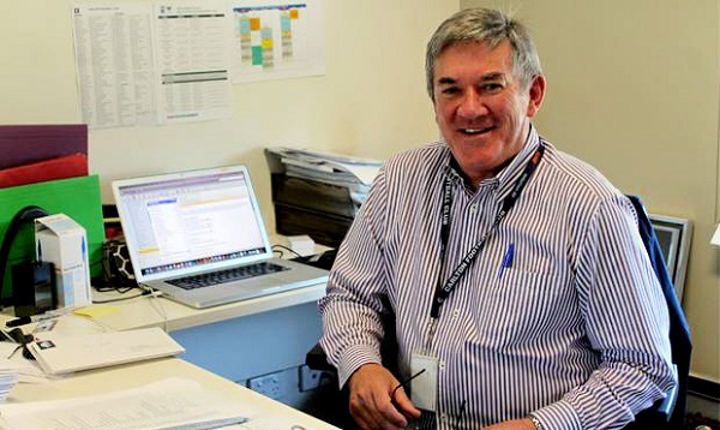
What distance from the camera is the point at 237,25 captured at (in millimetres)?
3189

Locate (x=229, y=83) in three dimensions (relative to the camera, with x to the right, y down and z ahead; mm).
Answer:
(-417, -421, 3213)

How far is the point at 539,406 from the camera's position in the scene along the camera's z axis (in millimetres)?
1990

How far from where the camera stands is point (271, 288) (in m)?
2.68

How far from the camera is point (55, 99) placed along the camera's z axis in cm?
289

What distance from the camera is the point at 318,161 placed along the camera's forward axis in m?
3.18

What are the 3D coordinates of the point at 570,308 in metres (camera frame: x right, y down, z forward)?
(0.41, 0.18, 1.97)

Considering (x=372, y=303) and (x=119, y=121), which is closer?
(x=372, y=303)

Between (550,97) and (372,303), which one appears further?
(550,97)

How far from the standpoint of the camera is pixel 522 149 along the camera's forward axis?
205cm

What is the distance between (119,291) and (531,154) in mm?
1258

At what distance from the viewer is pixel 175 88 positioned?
311cm

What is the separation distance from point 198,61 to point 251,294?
2.87 feet

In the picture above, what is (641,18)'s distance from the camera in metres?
3.20

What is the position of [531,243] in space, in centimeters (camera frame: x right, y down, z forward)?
(34, 6, 199)

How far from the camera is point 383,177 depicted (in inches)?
89.0

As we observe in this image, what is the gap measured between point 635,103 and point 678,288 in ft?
2.01

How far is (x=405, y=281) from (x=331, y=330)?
0.69ft

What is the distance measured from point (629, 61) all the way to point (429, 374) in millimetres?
1627

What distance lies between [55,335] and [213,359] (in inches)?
23.5

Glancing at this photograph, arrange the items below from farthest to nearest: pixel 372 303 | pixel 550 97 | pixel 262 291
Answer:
pixel 550 97 → pixel 262 291 → pixel 372 303

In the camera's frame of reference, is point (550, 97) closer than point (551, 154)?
No

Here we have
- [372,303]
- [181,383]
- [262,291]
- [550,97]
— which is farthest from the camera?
[550,97]
